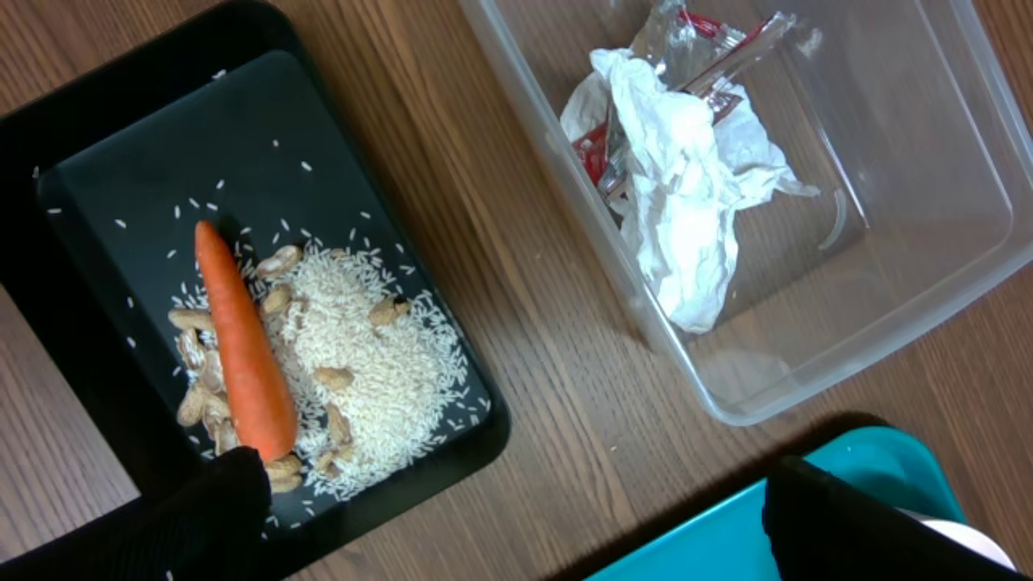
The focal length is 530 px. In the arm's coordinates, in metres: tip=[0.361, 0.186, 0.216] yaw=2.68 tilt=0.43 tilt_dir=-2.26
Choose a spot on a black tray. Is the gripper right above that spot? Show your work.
Black tray: at (123, 146)
Where the gripper would land: (478, 333)
Gap right in the image ≈ -0.200 m
Gap up in the image ≈ 0.105 m
Image right, in the arm's axes = (cos(yaw), sin(yaw)) = (cos(2.68), sin(2.68)) = (-0.895, 0.445)
Image up, in the arm's axes = (-sin(yaw), cos(yaw)) = (-0.445, -0.895)
Move = gap right · image right + gap up · image up = -0.200 · (-0.895, 0.445) + 0.105 · (-0.445, -0.895) = (0.132, -0.183) m
Goal = tip + move = (0.361, 0.186) + (0.132, -0.183) = (0.493, 0.003) m
Distance to move = √(0.132² + (-0.183)²) = 0.226 m
Lined up (within 0.02 m)? 0.226 ≥ 0.02, so no
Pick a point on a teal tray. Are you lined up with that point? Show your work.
Teal tray: at (715, 547)
Where the gripper would land: (478, 333)
Gap right in the image ≈ 0.151 m
Gap up in the image ≈ -0.137 m
Image right, in the arm's axes = (cos(yaw), sin(yaw)) = (cos(2.68), sin(2.68)) = (-0.895, 0.445)
Image up, in the arm's axes = (-sin(yaw), cos(yaw)) = (-0.445, -0.895)
Move = gap right · image right + gap up · image up = 0.151 · (-0.895, 0.445) + (-0.137) · (-0.445, -0.895) = (-0.074, 0.190) m
Goal = tip + move = (0.361, 0.186) + (-0.074, 0.190) = (0.287, 0.376) m
Distance to move = √((-0.074)² + 0.190²) = 0.204 m
Lined up (within 0.02 m)? 0.204 ≥ 0.02, so no
